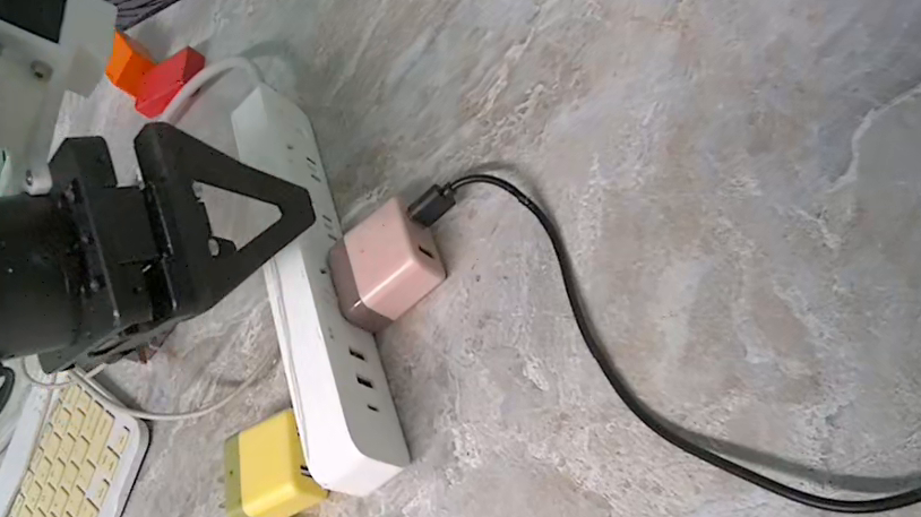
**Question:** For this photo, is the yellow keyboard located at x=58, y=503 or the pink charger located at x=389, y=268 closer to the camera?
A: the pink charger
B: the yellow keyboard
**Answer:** A: the pink charger

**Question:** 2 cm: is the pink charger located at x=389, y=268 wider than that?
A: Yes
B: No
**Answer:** A: Yes

